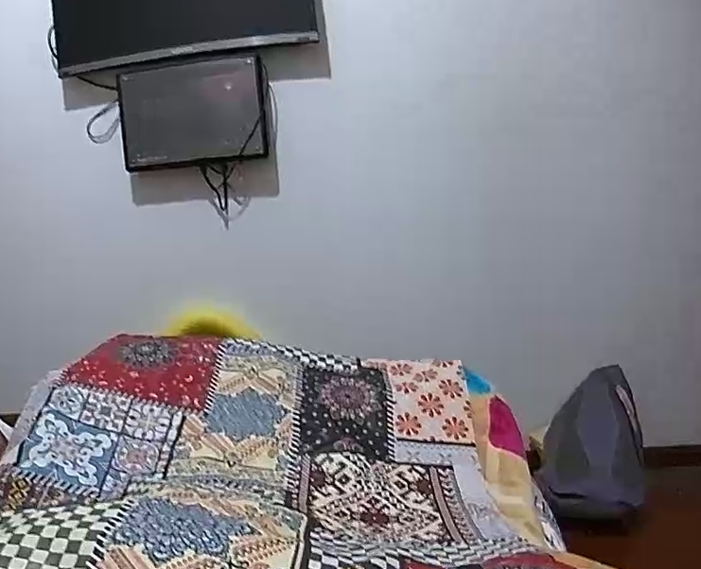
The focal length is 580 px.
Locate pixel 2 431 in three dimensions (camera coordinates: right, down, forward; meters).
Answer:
(-0.707, 0.286, 1.015)

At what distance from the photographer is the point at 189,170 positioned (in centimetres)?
157.1

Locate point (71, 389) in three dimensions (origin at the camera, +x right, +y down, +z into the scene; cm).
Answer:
(-42.1, 15.3, 80.5)

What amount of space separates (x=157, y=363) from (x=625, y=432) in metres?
1.27

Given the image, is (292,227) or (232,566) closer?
(232,566)

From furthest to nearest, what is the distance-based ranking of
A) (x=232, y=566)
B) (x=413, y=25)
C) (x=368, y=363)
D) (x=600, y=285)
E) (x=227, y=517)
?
1. (x=600, y=285)
2. (x=413, y=25)
3. (x=368, y=363)
4. (x=227, y=517)
5. (x=232, y=566)

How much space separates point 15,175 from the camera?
1543mm

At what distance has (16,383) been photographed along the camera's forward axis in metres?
1.66

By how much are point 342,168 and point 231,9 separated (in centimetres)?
52.6

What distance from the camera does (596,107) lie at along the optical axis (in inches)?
61.82

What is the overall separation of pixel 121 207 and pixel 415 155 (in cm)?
83.6

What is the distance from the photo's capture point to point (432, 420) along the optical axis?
0.87m

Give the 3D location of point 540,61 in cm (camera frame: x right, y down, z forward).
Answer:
(57.4, -65.0, 154.7)

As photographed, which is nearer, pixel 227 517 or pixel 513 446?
pixel 227 517

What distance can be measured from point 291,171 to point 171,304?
520mm

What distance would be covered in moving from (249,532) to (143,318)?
128.0cm

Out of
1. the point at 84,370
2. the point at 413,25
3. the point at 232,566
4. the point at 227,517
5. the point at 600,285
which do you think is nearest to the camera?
the point at 232,566

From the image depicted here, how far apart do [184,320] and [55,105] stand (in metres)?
0.76

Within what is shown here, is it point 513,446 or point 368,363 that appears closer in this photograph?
point 513,446

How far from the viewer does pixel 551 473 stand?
1.49 m

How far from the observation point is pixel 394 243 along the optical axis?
5.344ft

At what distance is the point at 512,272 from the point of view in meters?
1.65

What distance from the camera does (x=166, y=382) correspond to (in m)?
0.88
